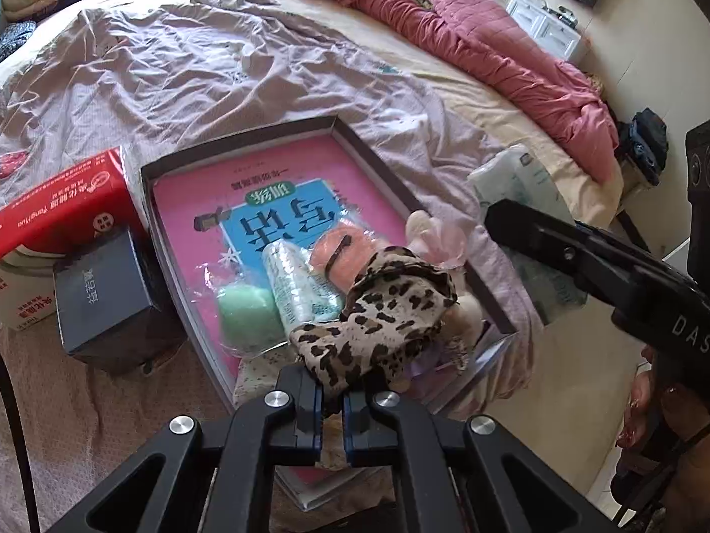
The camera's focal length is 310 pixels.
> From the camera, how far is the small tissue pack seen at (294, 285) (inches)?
7.3 in
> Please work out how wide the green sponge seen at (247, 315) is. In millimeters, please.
39 mm
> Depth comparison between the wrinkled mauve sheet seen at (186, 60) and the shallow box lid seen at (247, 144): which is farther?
the wrinkled mauve sheet
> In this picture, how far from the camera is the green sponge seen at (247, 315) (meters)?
0.183 m
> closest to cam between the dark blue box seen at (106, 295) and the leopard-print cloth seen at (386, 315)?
the leopard-print cloth
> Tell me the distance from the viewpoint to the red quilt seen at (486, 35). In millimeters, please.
571 mm
